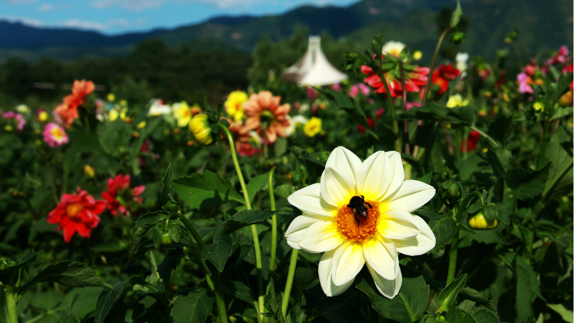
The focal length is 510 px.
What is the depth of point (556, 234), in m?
0.463
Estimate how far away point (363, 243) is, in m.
0.323
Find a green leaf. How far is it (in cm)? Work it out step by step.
Pixel: (67, 275)
Edge pixels: (22, 287), (107, 283)
Size in the image = sqrt((107 - 22)**2 + (287 - 283)**2) = 85 px
Real size ~ 6.2 cm
Depth = focal length * real size / size in the image = 510 * 6.2 / 85 = 37.2 cm
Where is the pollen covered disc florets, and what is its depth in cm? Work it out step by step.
Pixel: (359, 226)
Edge pixels: (337, 226), (378, 219)
Size in the image = sqrt((378 - 337)**2 + (226 - 219)**2) = 42 px
Real size ~ 2.7 cm
Depth = focal length * real size / size in the image = 510 * 2.7 / 42 = 32.8 cm
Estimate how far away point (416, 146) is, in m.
0.522
